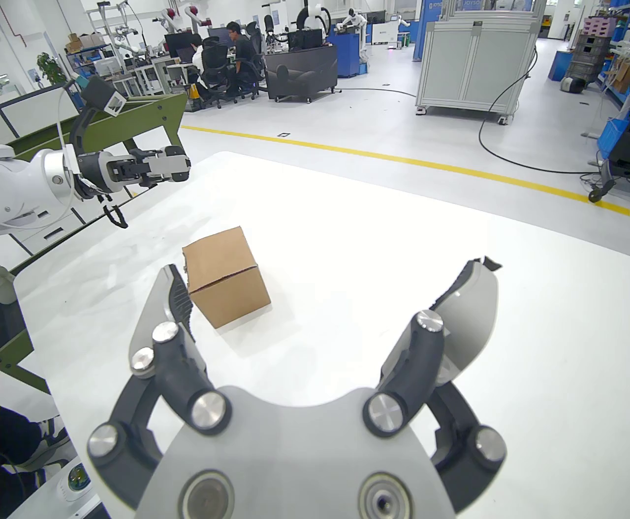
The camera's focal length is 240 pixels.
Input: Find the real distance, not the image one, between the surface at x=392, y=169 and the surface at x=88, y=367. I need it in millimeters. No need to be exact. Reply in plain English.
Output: A straight line from the surface at x=392, y=169 to the surface at x=88, y=367 would be 2051 mm long.
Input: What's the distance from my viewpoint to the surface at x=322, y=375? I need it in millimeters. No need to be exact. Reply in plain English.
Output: Looking through the camera, the surface at x=322, y=375 is about 260 mm away.
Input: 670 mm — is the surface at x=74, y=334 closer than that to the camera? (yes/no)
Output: Yes.
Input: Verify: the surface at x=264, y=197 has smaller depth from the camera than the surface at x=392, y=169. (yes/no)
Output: Yes.
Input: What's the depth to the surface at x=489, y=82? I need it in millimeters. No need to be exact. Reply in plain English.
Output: The surface at x=489, y=82 lies at roughly 2247 mm from the camera.
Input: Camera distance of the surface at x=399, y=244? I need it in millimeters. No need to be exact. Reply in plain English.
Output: The surface at x=399, y=244 sits 379 mm from the camera.
